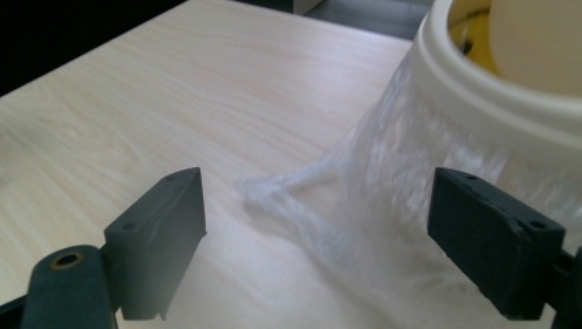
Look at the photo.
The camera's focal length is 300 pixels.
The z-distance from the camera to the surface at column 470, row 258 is 7.7 centimetres.
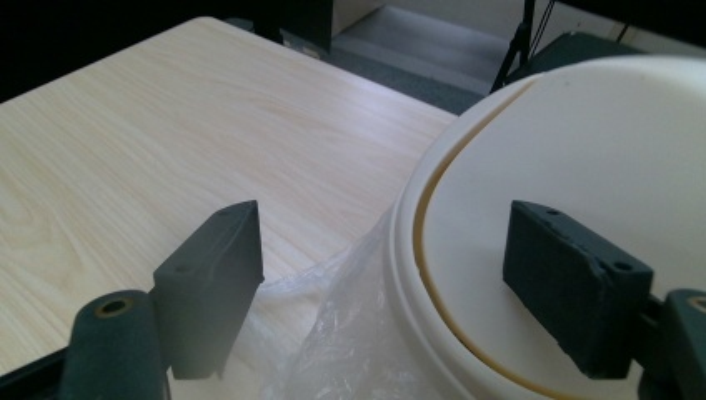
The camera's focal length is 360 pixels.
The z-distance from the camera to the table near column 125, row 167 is 34.8 centimetres.
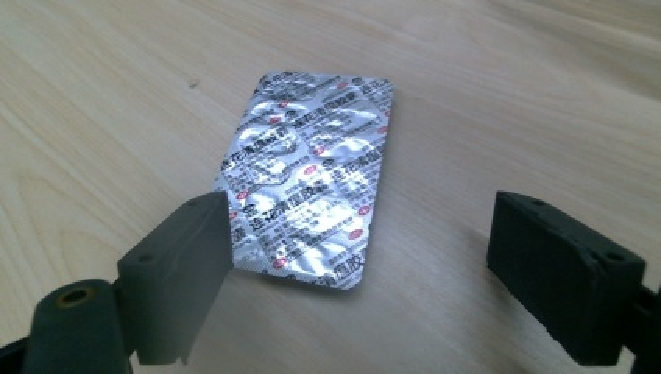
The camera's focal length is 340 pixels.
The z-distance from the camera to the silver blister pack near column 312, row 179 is 12.1 centimetres.
